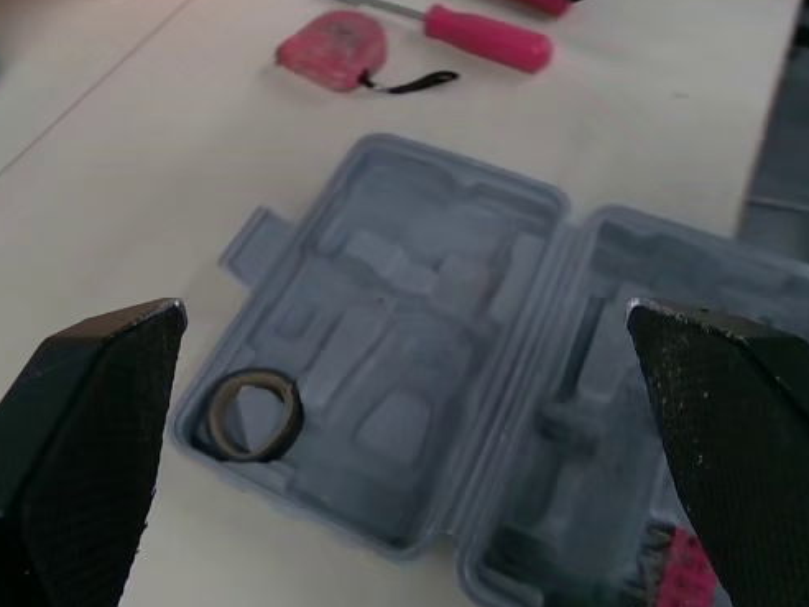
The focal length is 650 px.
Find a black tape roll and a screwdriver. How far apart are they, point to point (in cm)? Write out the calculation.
Black tape roll: at (275, 382), depth ≈ 28.5 cm
Screwdriver: at (508, 45), depth ≈ 40.3 cm
Offset in the image plane ≈ 23.2 cm
Depth offset = 40.3 − 28.5 = 11.8 cm
Distance = √(offset in the image plane² + depth offset²) = √(23.2² + 11.8²) = 26.0 cm
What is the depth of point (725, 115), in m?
0.38
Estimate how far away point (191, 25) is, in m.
0.46
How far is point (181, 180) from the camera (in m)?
0.37
